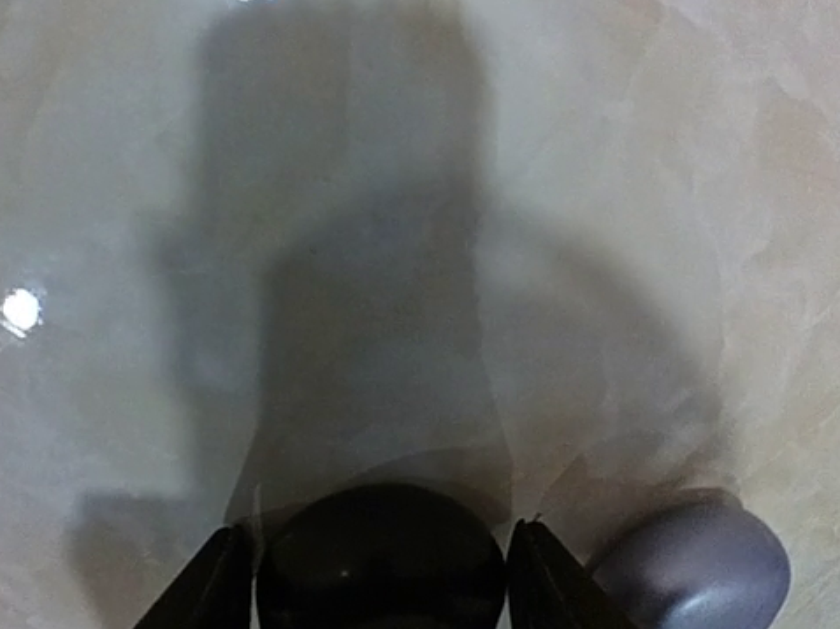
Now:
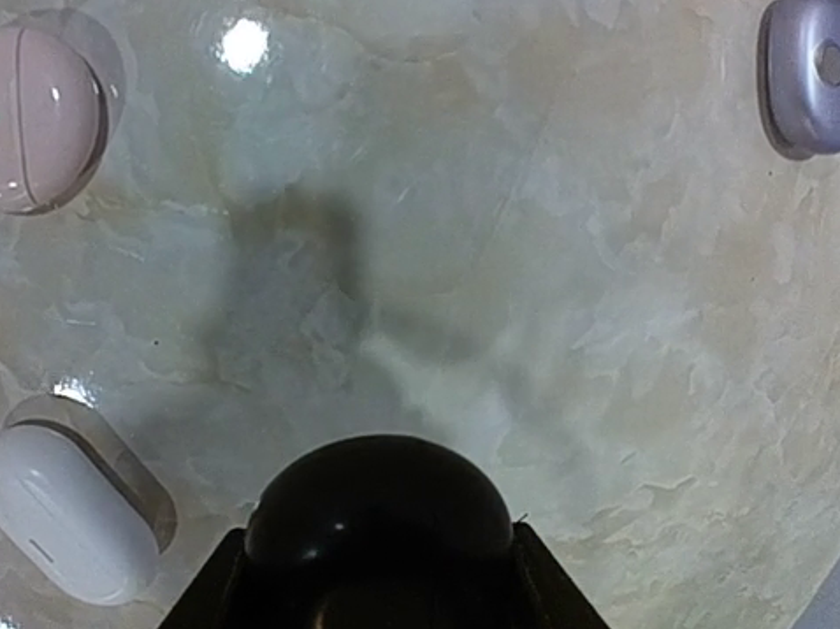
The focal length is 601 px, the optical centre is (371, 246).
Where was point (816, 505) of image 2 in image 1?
out of view
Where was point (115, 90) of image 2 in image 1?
out of view
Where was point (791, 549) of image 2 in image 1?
out of view
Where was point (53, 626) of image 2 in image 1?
out of view
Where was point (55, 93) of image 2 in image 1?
out of view
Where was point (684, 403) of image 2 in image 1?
out of view
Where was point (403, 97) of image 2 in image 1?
out of view
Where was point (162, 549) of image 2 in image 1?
out of view
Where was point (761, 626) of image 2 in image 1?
out of view
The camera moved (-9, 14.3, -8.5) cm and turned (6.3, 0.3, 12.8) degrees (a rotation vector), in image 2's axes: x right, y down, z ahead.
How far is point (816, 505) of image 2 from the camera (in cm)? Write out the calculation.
In image 1: out of view, so can't triangulate
Depth ≈ 23.7 cm
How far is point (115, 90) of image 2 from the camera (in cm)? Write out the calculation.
In image 1: out of view, so can't triangulate
Depth ≈ 15.1 cm
